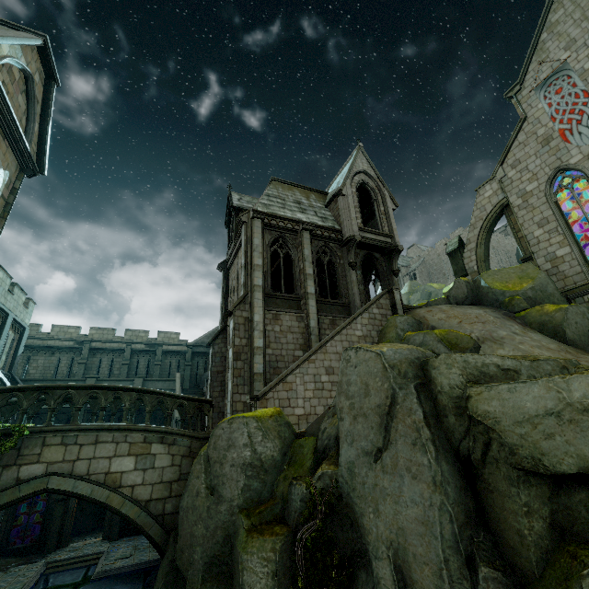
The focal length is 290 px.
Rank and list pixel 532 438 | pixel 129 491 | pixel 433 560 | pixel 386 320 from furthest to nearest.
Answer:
pixel 386 320, pixel 129 491, pixel 433 560, pixel 532 438

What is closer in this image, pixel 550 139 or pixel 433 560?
pixel 433 560

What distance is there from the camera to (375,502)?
19.5 feet

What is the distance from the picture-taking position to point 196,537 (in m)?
7.54

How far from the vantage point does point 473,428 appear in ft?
17.3

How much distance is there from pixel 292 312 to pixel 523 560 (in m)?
13.3

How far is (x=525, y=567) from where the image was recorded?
14.5ft

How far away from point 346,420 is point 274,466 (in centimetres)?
249

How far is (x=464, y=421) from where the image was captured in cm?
557

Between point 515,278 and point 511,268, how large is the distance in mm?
900

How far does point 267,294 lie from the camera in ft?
55.5

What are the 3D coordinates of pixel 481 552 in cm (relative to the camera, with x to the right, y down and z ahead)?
(308, 425, 484)

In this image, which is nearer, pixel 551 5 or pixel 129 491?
pixel 129 491

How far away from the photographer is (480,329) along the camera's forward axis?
12906 millimetres

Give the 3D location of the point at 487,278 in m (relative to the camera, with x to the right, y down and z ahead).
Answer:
(11.04, -0.92, 16.86)

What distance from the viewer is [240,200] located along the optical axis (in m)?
24.7

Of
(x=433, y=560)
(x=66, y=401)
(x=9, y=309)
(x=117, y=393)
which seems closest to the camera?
(x=433, y=560)

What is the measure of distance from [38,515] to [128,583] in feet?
44.8

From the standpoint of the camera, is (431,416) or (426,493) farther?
(431,416)

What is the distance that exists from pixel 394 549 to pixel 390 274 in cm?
1807

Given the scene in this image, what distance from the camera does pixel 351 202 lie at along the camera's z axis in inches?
834

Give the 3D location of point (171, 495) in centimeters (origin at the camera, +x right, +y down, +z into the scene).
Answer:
(-384, 628, 920)

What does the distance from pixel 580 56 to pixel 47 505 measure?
4311 centimetres
